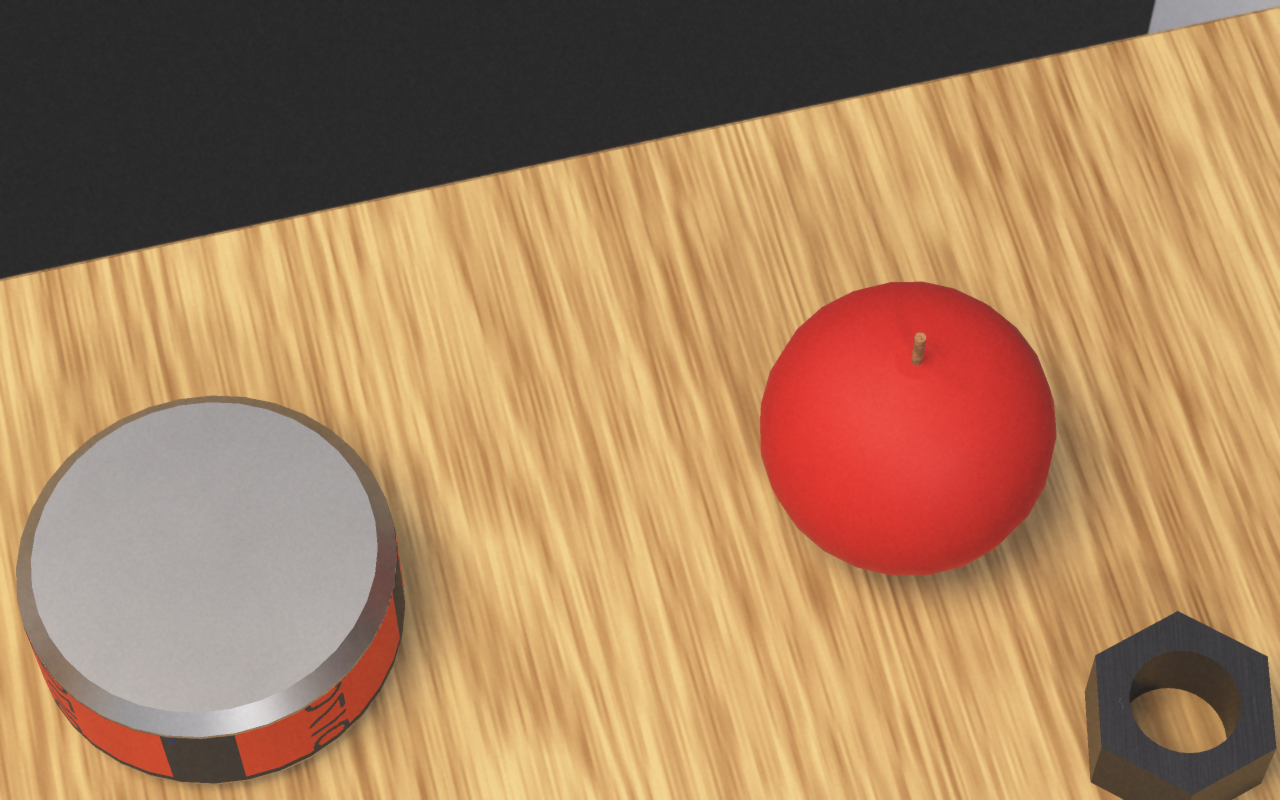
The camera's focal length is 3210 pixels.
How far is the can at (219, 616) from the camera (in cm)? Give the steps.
True size ~ 8.8 cm
Edges: (160, 404), (264, 775)
Size in the image = sqrt((264 - 160)**2 + (775 - 404)**2) = 385 px
Distance = focal length * true size / size in the image = 3210 * 8.8 / 385 = 73.4 cm
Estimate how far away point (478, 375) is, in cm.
77.5
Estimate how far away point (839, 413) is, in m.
0.70
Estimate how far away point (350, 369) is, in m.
0.78
